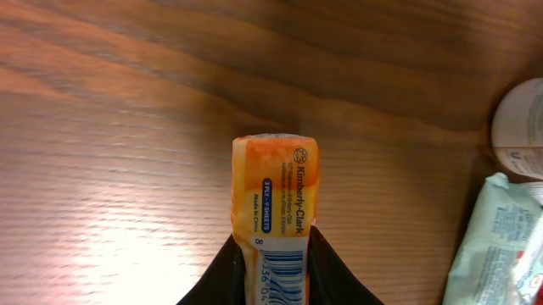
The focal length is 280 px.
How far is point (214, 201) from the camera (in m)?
0.151
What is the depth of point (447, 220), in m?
0.193
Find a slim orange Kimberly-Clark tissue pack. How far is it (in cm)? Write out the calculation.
Pixel: (276, 191)
Opposite edges: (231, 218), (314, 220)
Apparent size = √((314 - 231)² + (220 - 218)²) = 83 px
Actual size ≈ 2.4 cm
Depth = focal length × actual size / apparent size = 280 × 2.4 / 83 = 8.1 cm
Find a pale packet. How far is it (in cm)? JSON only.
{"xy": [497, 246], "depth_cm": 17.9}
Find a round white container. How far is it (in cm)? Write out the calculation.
Pixel: (518, 127)
Opposite edges: (517, 85), (517, 173)
Apparent size = 173 - 85 = 88 px
Actual size ≈ 5.8 cm
Depth = focal length × actual size / apparent size = 280 × 5.8 / 88 = 18.5 cm
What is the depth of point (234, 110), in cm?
14.6
